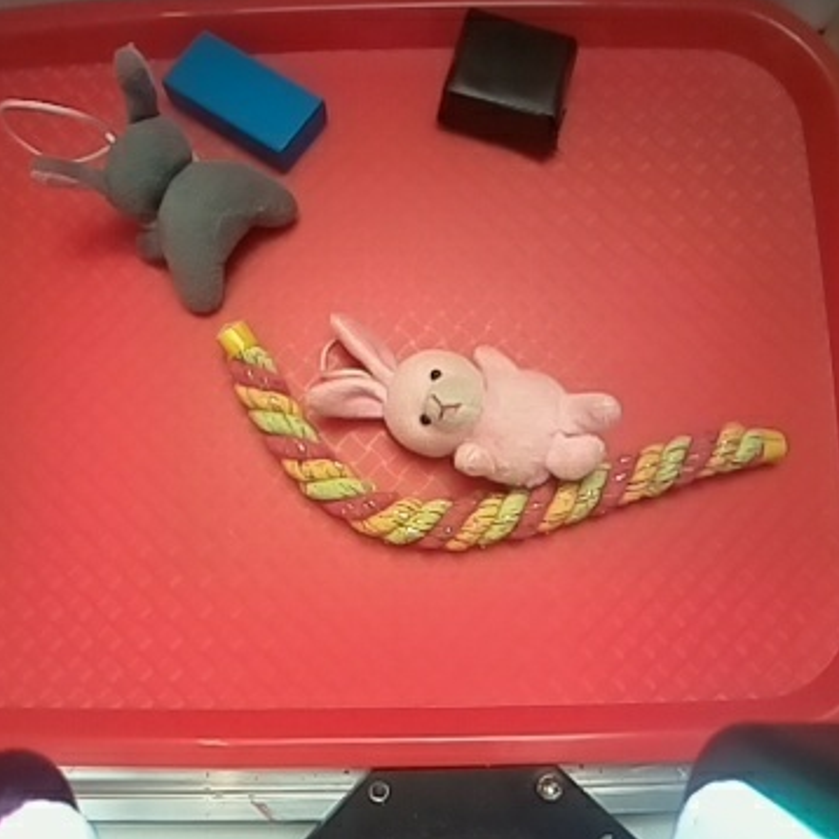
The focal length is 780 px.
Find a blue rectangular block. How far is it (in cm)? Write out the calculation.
Position in the image: (247, 92)
Opposite edges: (179, 59), (313, 142)
Apparent size = √((313 - 179)² + (142 - 59)²) = 158 px
True size ≈ 6.8 cm
Distance = focal length × true size / apparent size = 780 × 6.8 / 158 = 33.6 cm
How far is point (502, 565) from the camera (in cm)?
30.9
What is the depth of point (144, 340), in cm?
32.2
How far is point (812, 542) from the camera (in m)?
0.307
